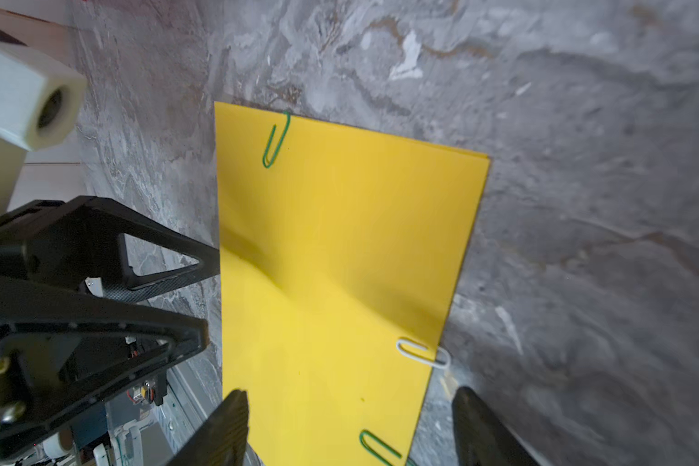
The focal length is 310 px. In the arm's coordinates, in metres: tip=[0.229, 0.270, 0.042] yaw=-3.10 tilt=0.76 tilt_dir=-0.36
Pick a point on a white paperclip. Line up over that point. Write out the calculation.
White paperclip: pixel (422, 352)
Spot straight below the gripper: (407, 361)
Gap right in the image ~ 0.005 m
Gap up in the image ~ 0.006 m
Image right, in the arm's axes = (cos(yaw), sin(yaw)) = (cos(-3.10), sin(-3.10)) = (-0.999, -0.042)
Image up, in the arm's axes = (-sin(yaw), cos(yaw)) = (0.042, -0.999)
Move = gap right * image right + gap up * image up = 0.005 * (-0.999, -0.042) + 0.006 * (0.042, -0.999) = (-0.005, -0.006) m
Target = tip + move = (0.229, 0.270) + (-0.005, -0.006) = (0.224, 0.264) m
Length of the move = sqrt((-0.005)**2 + (-0.006)**2) = 0.008 m
Lined up already (within 0.02 m)? 0.008 < 0.02, so yes
